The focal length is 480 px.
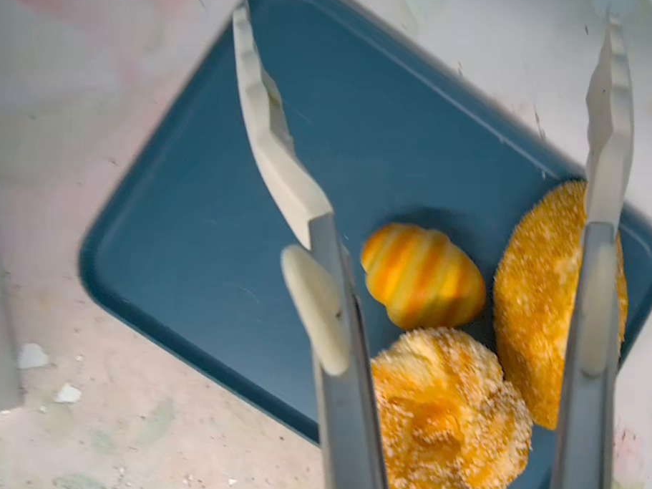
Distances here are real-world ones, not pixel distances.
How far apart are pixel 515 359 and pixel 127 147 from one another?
32.1cm

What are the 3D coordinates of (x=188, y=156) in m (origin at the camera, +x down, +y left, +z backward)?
(-0.057, 0.092, -0.410)

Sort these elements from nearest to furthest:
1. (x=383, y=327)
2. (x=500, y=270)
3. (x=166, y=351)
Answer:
(x=500, y=270) < (x=383, y=327) < (x=166, y=351)

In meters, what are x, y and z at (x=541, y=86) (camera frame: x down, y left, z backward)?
(-0.119, -0.173, -0.375)

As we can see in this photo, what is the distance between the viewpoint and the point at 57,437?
40.1cm

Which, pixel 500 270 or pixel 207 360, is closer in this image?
pixel 500 270

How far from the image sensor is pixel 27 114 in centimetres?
43.6

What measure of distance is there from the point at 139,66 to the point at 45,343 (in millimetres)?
201

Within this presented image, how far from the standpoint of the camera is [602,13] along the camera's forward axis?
0.378 metres

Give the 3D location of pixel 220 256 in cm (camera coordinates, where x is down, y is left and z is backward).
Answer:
(1.1, 7.1, -39.5)

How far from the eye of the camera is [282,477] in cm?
37.0

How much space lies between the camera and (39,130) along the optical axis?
0.433m

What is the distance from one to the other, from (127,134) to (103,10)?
85 millimetres

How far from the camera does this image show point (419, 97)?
1.280ft

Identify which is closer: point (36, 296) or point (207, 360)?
point (207, 360)

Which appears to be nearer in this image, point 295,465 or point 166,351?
point 295,465

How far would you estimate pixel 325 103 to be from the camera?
399mm

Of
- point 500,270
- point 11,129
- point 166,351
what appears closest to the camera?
point 500,270

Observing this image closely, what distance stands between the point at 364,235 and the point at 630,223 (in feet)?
0.706

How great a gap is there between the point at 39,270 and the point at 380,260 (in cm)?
24.9

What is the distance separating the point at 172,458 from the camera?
386mm

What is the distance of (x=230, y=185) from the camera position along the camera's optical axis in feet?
1.316

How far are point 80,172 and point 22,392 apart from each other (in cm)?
15.3
